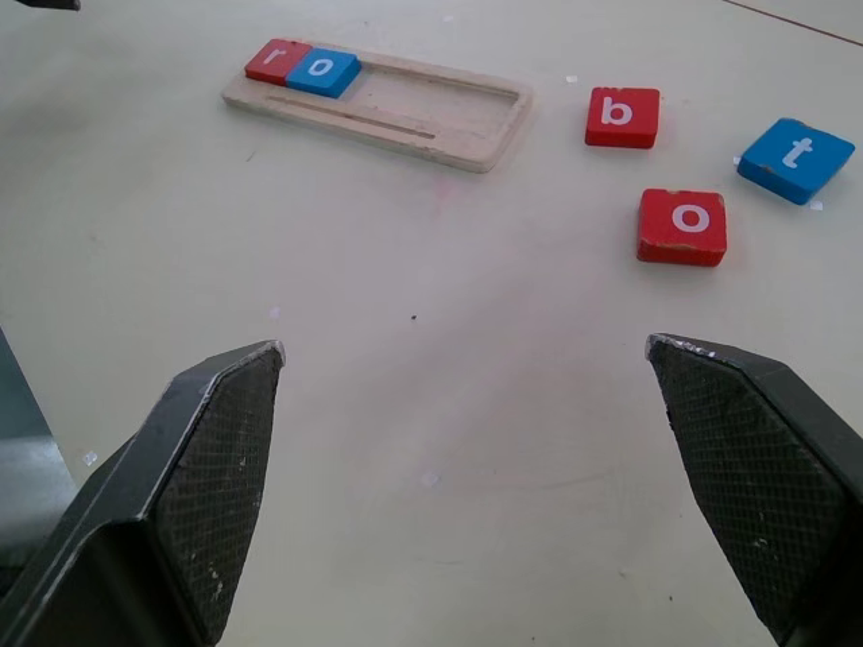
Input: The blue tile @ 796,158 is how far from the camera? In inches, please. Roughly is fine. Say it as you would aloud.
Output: Eight inches.
